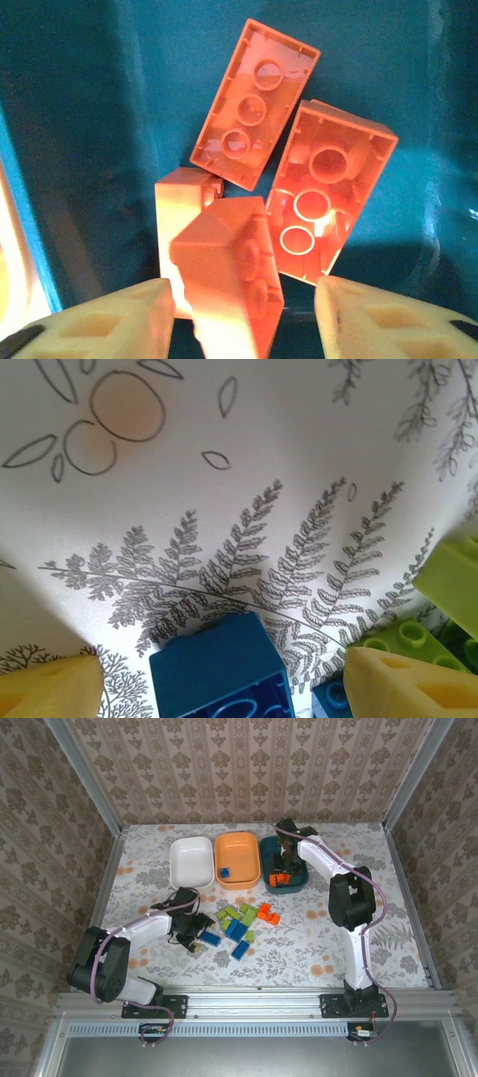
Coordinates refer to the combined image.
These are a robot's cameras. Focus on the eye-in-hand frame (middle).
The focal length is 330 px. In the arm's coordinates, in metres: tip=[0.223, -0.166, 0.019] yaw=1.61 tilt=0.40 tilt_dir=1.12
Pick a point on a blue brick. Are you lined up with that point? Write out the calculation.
Blue brick: pixel (221, 704)
Going straight down, the gripper lands at: (221, 663)
Gap right in the image ~ -0.005 m
Gap up in the image ~ 0.002 m
Image right, in the arm's axes = (cos(yaw), sin(yaw)) = (cos(1.61), sin(1.61)) = (-0.039, 0.999)
Image up, in the arm's axes = (-sin(yaw), cos(yaw)) = (-0.999, -0.039)
Move = gap right * image right + gap up * image up = -0.005 * (-0.039, 0.999) + 0.002 * (-0.999, -0.039) = (-0.002, -0.005) m
New position = tip + move = (0.223, -0.166) + (-0.002, -0.005) = (0.221, -0.171) m
Length of the move = sqrt((-0.002)**2 + (-0.005)**2) = 0.005 m
Lined up (within 0.02 m)? 0.005 < 0.02, so yes
